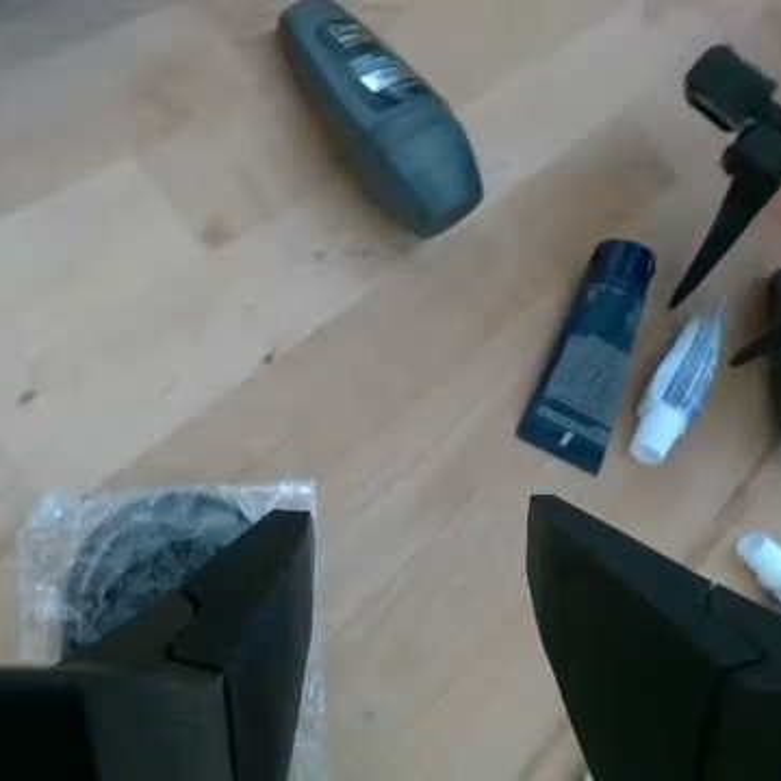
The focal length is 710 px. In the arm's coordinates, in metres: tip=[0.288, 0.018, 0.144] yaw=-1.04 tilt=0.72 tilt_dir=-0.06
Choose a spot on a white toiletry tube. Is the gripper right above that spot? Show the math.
White toiletry tube: at (680, 389)
Where the gripper would land: (188, 545)
Offset right in the picture ≈ 0.217 m
Offset up in the picture ≈ 0.071 m
Picture right, in the arm's axes = (cos(yaw), sin(yaw)) = (cos(-1.04), sin(-1.04)) = (0.506, -0.862)
Picture up, in the arm's axes = (-sin(yaw), cos(yaw)) = (0.862, 0.506)
Move = offset right · picture right + offset up · picture up = 0.217 · (0.506, -0.862) + 0.071 · (0.862, 0.506) = (0.171, -0.151) m
New position = tip + move = (0.288, 0.018) + (0.171, -0.151) = (0.459, -0.133) m
Length of the move = √(0.171² + (-0.151)²) = 0.228 m
Lined up (within 0.02 m)? 0.228 ≥ 0.02, so no
